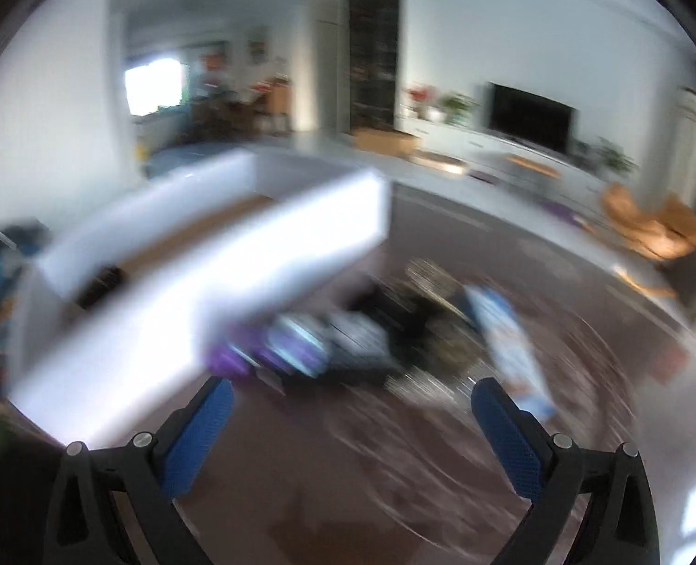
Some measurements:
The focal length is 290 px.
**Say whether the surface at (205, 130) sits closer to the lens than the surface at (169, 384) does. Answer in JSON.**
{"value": false}

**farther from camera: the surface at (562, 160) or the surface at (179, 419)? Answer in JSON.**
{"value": "surface at (562, 160)"}

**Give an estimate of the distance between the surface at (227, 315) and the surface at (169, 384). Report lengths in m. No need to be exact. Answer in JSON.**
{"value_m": 0.1}

